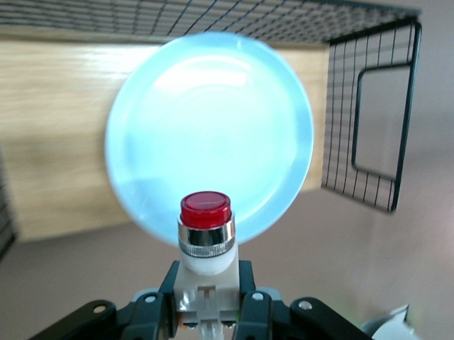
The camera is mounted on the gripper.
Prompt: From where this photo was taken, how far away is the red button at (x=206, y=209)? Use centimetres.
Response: 11.8 cm

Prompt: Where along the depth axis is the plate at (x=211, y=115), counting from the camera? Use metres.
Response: 0.249 m

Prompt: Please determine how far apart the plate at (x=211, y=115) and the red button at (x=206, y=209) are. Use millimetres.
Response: 148 mm

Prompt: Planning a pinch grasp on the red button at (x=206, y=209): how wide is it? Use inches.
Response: 0.8 in

